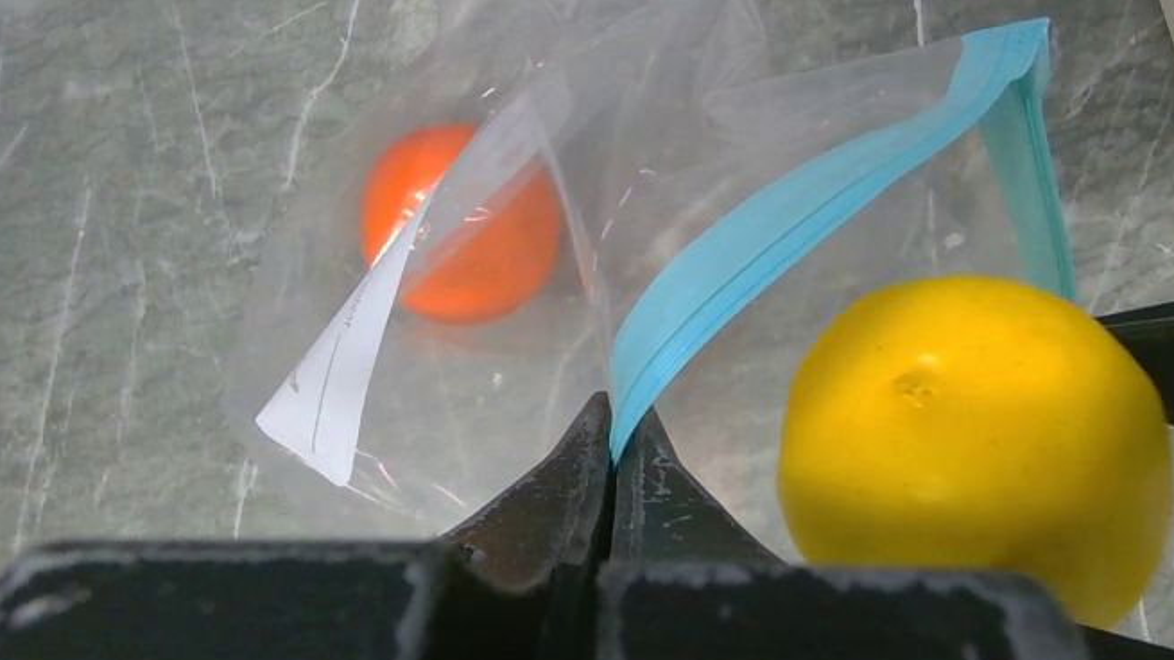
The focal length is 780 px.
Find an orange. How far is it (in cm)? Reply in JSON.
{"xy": [979, 447], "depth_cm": 12.9}
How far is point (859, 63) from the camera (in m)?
0.318
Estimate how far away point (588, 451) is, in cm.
11.1
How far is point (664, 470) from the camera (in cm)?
10.3
